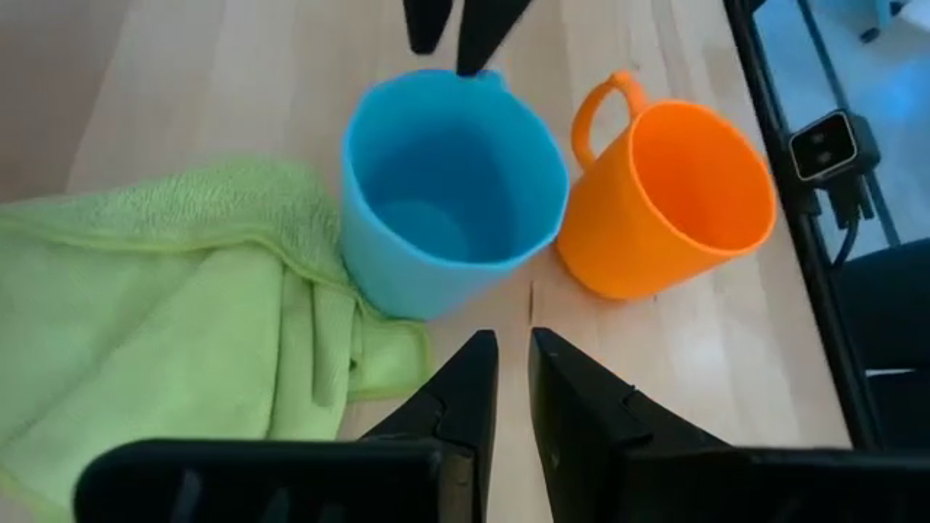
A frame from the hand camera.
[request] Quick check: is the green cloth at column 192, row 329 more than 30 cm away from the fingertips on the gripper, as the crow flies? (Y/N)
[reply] N
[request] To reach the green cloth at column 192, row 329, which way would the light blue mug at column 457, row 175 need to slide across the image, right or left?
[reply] left
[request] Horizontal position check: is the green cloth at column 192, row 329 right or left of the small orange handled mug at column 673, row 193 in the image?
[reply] left
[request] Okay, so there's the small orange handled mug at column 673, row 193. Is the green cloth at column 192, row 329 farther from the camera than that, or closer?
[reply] closer
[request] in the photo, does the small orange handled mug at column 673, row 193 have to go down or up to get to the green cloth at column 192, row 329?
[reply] down
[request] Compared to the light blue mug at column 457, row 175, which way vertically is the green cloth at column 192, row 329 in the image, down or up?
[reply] down
